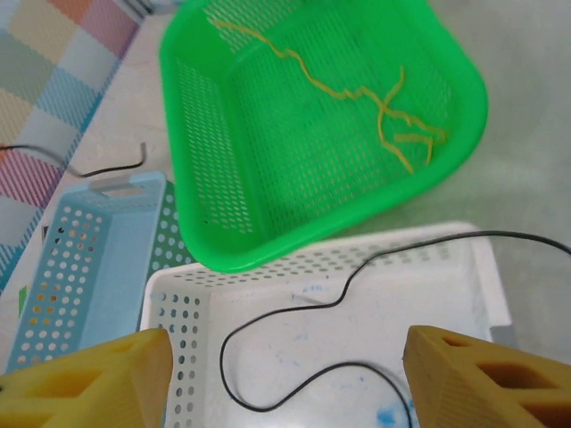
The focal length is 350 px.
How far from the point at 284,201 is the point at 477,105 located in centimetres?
21.3

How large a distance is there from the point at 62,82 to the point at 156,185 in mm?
446

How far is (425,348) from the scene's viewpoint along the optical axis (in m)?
0.080

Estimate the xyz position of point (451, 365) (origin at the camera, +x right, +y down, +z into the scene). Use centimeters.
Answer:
(3.3, 3.0, 6.8)

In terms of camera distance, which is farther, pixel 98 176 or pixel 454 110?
pixel 98 176

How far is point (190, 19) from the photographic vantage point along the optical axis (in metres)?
0.447

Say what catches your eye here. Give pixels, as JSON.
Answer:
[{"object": "white basket", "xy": [268, 267]}]

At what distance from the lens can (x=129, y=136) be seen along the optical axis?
0.588 metres

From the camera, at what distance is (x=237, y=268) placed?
0.920 feet

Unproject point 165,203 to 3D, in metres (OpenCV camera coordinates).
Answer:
(-0.124, -0.012, 0.376)

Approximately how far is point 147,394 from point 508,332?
197 millimetres

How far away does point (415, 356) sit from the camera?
86 mm

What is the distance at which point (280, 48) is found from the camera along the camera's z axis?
470 millimetres

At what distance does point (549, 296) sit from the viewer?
0.256 m

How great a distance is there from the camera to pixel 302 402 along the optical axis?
0.315 metres

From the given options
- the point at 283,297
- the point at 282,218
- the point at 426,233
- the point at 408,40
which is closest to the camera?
the point at 426,233

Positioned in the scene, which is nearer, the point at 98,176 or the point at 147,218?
the point at 147,218

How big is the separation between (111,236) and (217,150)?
9.38 inches
